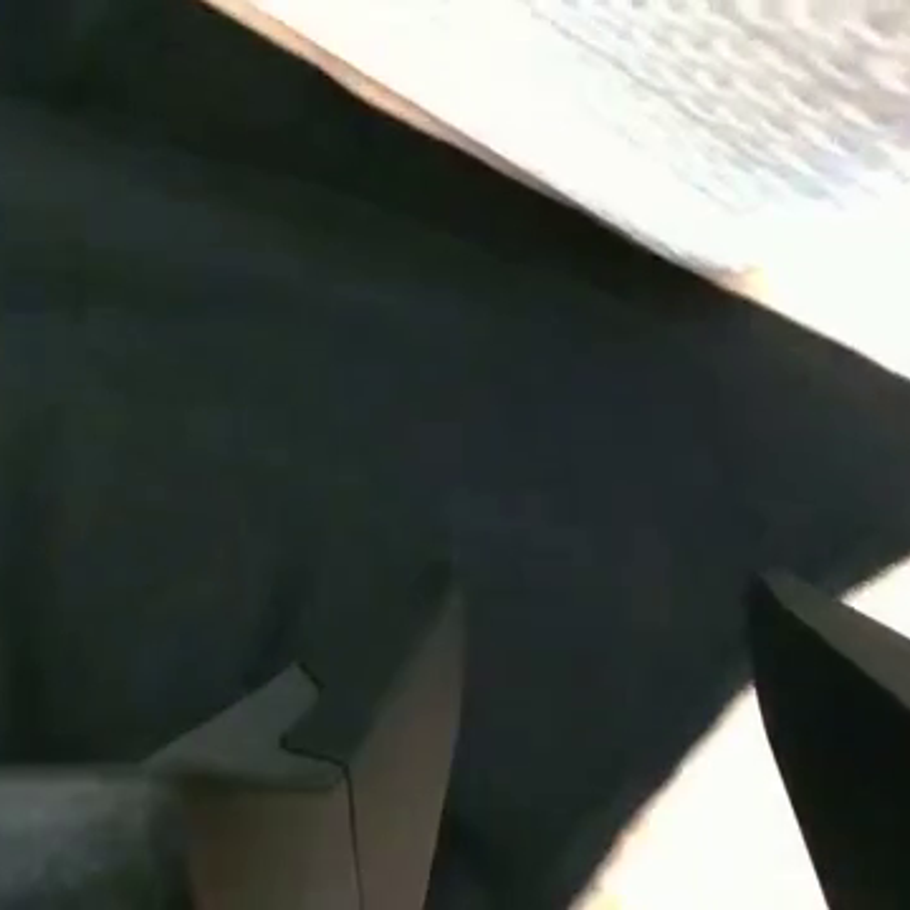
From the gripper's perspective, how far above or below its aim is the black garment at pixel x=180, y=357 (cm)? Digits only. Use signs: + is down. -1.5
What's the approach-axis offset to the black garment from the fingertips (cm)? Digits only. 7.4
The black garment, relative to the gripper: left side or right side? left
